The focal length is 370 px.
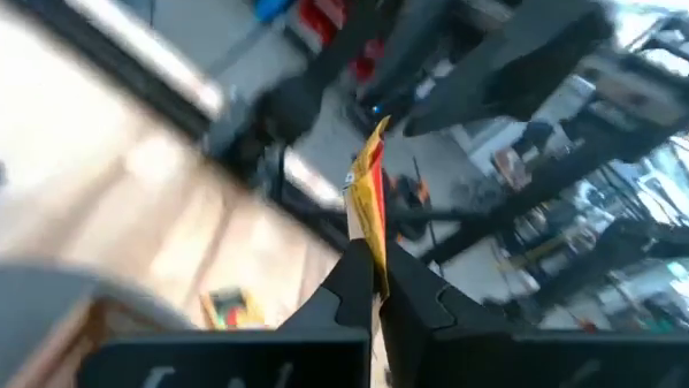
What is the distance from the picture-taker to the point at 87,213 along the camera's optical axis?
0.359 meters

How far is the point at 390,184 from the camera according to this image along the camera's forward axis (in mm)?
2176

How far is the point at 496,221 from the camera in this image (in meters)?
0.602

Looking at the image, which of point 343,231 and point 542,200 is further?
point 343,231

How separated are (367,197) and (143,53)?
602 millimetres

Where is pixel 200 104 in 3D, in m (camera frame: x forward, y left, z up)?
(0.593, 0.231, 0.144)

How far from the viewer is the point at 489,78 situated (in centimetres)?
13.5

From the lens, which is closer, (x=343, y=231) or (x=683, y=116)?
(x=683, y=116)

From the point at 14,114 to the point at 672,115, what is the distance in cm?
51.0

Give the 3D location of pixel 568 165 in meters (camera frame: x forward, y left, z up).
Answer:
(0.546, -0.329, 0.042)

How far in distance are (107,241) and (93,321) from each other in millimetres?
111

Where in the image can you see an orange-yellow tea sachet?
(369, 189)

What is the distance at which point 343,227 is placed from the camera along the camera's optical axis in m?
0.676

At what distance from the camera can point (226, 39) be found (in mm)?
3008

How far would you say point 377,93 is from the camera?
133 mm

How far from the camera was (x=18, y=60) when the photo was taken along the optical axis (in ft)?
1.331

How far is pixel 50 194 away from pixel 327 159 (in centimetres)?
268.7
